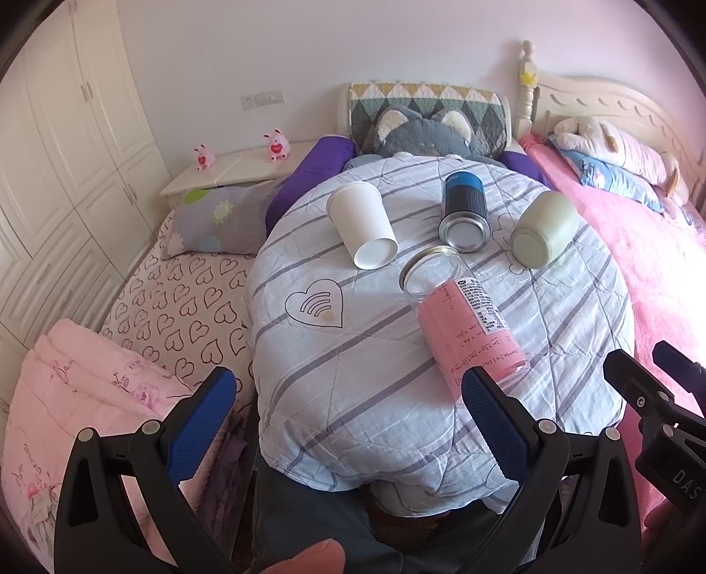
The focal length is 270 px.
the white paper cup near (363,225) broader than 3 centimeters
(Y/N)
Y.
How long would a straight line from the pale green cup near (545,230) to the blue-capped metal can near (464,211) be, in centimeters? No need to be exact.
10 centimeters.
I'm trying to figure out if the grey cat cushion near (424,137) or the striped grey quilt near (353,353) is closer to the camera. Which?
The striped grey quilt.
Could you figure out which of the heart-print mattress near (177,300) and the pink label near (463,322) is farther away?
The heart-print mattress.
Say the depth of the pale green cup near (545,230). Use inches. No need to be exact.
10 inches.
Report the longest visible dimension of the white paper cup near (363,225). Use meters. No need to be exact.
0.11 meters.
